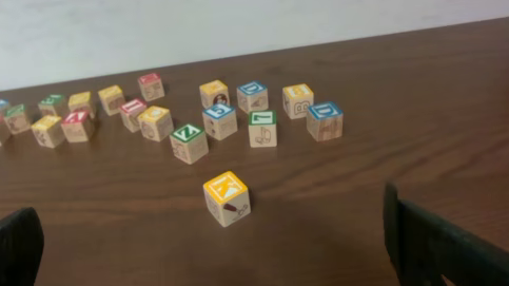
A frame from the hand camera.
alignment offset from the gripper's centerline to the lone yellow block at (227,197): 1.6 centimetres to the right, 11.5 centimetres down
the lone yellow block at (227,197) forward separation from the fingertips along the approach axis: 16.3 centimetres
